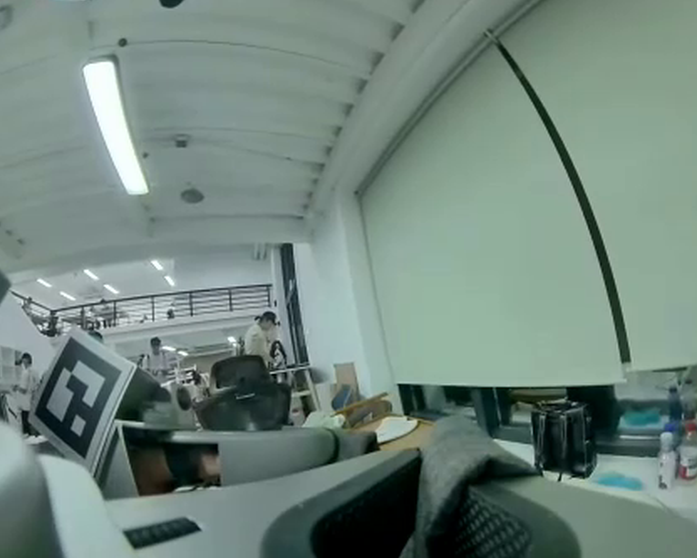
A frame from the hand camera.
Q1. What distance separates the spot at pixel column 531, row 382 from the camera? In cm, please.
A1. It's 83.7 centimetres away.

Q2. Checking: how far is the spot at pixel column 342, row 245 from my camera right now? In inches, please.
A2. 91.1 inches.

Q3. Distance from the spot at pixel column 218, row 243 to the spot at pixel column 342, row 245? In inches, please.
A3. I'd say 63.8 inches.

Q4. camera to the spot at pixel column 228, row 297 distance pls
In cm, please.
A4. Roughly 664.6 centimetres.

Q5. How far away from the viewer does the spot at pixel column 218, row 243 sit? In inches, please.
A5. Approximately 118.6 inches.

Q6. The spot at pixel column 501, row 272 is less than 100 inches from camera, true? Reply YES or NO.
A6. YES.

